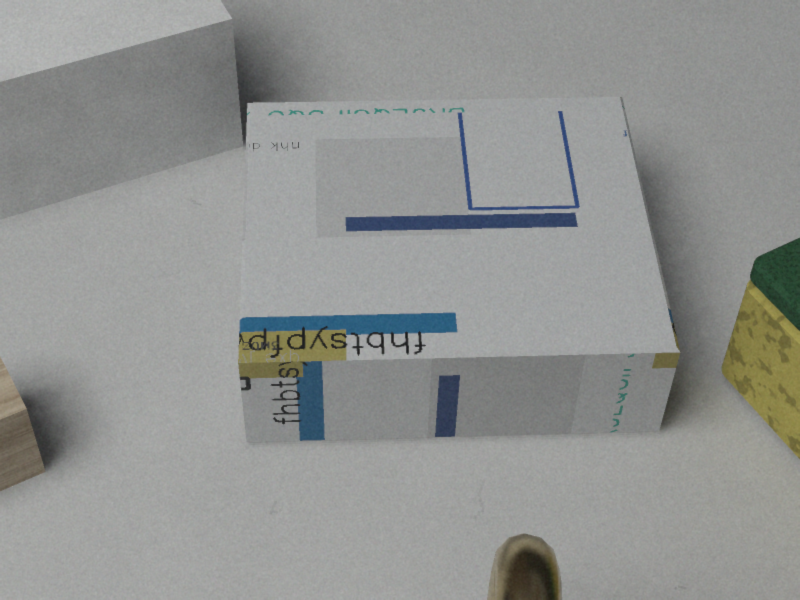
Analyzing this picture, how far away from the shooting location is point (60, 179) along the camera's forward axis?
35.1cm

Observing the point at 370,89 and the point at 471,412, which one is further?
the point at 370,89

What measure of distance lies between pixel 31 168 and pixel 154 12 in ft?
0.159

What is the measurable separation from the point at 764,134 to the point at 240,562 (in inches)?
7.31

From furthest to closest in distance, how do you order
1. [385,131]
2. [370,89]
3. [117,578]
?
[370,89], [385,131], [117,578]

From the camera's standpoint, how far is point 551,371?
294mm

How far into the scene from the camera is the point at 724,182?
36.5 centimetres

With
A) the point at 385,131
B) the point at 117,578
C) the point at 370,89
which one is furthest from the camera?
the point at 370,89

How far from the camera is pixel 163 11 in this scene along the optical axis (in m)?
0.340

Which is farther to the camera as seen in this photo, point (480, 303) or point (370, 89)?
point (370, 89)

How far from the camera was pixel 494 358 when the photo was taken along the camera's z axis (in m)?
0.289

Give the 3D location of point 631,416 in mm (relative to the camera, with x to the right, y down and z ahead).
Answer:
(50, 25, 307)

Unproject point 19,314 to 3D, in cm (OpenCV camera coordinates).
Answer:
(-8.9, 0.3, 33.1)

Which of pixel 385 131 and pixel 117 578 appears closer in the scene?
pixel 117 578

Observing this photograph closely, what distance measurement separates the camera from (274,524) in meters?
0.295

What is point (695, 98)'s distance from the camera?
387mm

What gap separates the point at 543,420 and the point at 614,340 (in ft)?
0.088

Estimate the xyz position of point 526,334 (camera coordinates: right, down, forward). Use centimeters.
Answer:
(2.6, 0.7, 29.2)

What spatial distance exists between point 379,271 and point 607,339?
0.051 m

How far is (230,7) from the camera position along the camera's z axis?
409 millimetres

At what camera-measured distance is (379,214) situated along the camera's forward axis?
314 millimetres

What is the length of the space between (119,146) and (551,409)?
5.08 inches

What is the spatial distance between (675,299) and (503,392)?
2.47 inches
